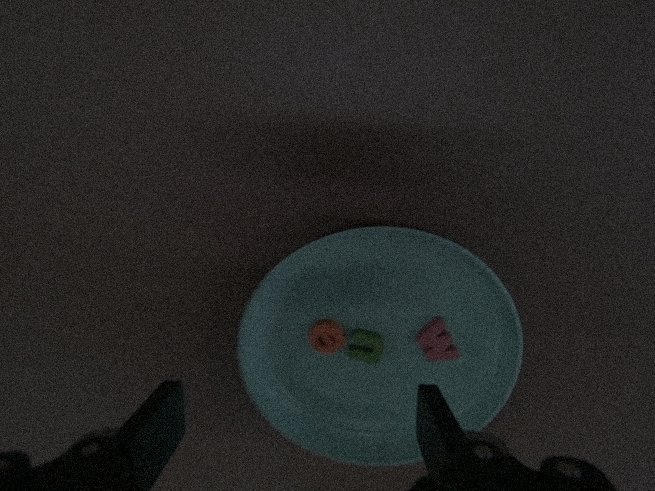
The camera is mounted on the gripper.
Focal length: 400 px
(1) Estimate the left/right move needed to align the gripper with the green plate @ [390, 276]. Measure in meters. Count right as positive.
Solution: 0.05
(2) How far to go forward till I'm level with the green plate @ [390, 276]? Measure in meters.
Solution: 0.12
